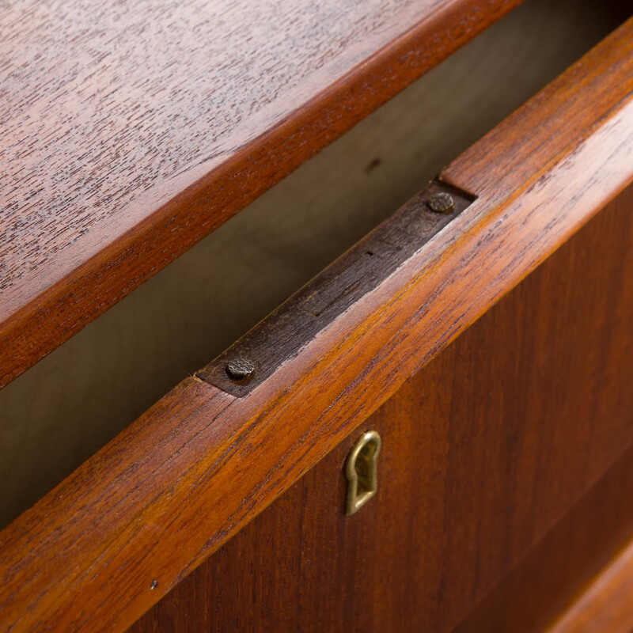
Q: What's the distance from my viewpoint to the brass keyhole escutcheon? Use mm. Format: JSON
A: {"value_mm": 277}
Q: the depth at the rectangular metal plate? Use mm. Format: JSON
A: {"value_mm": 276}
